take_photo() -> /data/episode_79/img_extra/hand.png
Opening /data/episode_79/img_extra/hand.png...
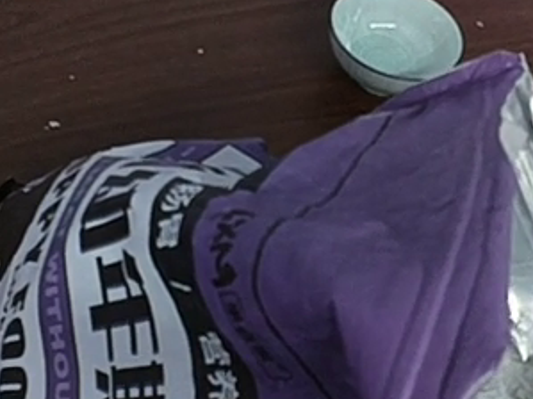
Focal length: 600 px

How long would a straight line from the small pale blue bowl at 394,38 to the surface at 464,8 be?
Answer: 13.3 cm
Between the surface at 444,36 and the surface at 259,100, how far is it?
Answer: 16.3 cm
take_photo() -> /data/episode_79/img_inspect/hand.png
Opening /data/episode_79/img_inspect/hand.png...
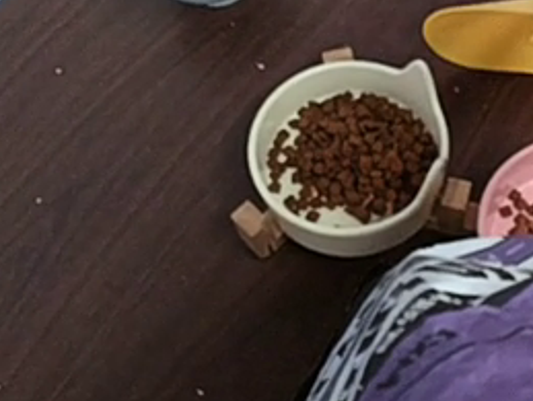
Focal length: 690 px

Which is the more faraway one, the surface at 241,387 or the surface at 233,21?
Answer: the surface at 233,21
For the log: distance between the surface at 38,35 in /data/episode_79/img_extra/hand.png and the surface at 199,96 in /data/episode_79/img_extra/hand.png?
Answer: 16.3 cm
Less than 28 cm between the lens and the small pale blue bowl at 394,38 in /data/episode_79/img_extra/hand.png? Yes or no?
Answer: no
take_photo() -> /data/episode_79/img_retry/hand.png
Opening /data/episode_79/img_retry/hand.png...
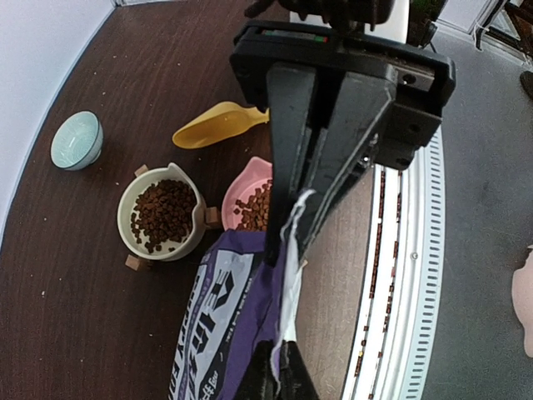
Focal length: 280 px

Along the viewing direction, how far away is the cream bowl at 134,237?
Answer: 37.0 cm
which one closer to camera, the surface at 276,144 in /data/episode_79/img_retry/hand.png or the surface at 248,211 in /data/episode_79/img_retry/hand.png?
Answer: the surface at 276,144 in /data/episode_79/img_retry/hand.png
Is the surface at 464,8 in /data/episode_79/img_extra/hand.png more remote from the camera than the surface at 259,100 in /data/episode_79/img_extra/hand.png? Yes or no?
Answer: yes
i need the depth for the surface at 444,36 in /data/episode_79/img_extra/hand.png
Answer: 46.9 cm
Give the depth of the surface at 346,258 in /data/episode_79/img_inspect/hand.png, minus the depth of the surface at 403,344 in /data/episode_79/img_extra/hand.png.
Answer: 36.8 cm
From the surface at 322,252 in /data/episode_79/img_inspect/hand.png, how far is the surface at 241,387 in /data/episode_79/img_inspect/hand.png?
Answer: 10.0 cm
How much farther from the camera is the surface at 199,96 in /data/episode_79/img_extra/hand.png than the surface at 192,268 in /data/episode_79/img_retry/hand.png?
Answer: 9.1 cm
